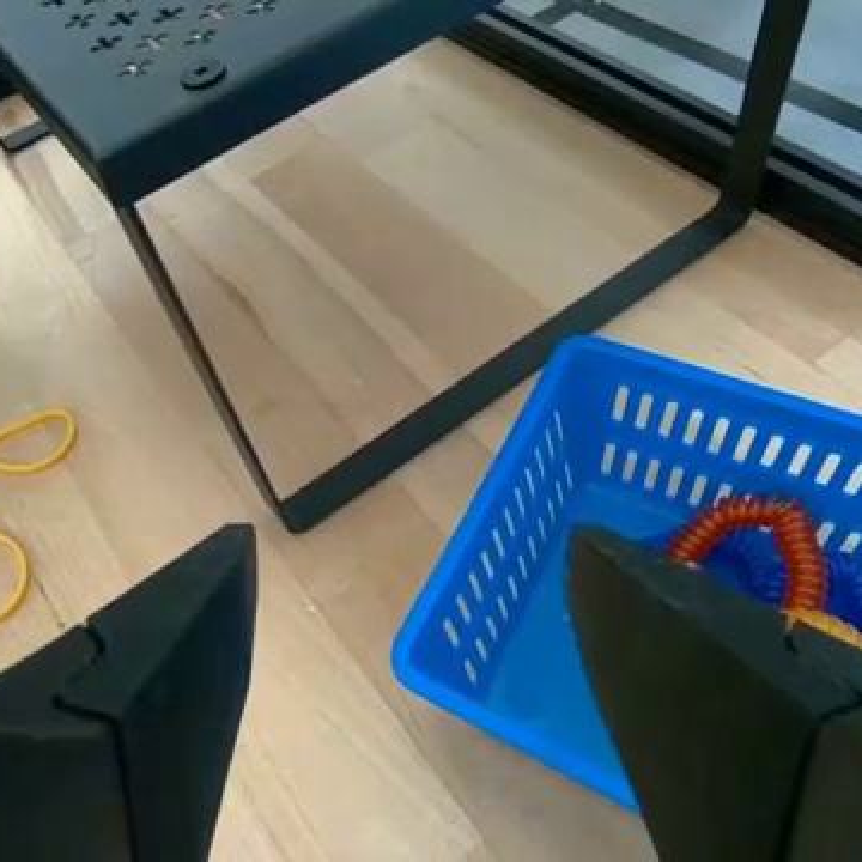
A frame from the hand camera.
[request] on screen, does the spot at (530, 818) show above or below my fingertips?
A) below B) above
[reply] A) below
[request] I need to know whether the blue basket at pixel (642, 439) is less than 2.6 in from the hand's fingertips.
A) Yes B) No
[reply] B) No
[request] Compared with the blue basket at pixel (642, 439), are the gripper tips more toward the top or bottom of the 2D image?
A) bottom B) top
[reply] A) bottom
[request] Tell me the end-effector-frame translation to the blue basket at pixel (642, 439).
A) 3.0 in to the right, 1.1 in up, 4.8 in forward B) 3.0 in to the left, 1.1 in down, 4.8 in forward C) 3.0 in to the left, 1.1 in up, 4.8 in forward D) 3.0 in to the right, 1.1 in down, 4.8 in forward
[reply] D) 3.0 in to the right, 1.1 in down, 4.8 in forward
